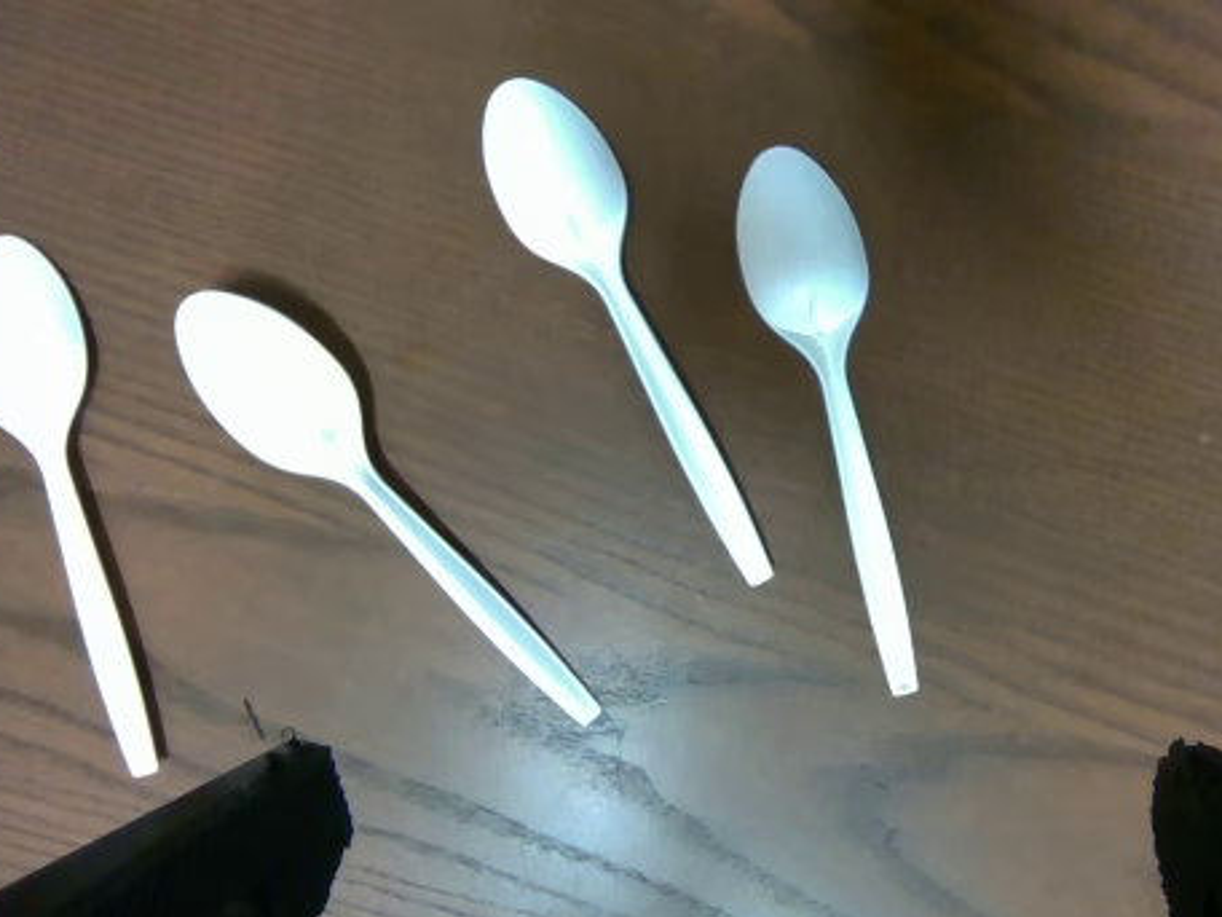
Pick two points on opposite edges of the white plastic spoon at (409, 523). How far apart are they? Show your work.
True size ~ 17.5 cm
Edge pixels: (185, 299), (598, 712)
Size in pixels = sqrt((598 - 185)**2 + (712 - 299)**2) = 584 px
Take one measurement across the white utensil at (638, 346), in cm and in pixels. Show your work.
True size ~ 16.8 cm
Edge pixels: (506, 81), (756, 582)
Size in pixels = sqrt((756 - 506)**2 + (582 - 81)**2) = 560 px
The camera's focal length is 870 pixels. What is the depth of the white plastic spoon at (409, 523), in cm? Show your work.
Distance from the camera = focal length * true size / size in pixels = 870 * 17.5 / 584 = 26.1 cm
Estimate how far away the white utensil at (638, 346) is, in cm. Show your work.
Distance from the camera = focal length * true size / size in pixels = 870 * 16.8 / 560 = 26.1 cm
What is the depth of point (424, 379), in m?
0.263
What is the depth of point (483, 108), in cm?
26.1
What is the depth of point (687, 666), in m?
0.266
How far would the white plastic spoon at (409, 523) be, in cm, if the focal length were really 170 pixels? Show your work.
Distance from the camera = focal length * true size / size in pixels = 170 * 17.5 / 584 = 5.1 cm
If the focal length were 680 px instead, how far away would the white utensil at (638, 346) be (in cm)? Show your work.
Distance from the camera = focal length * true size / size in pixels = 680 * 16.8 / 560 = 20.4 cm
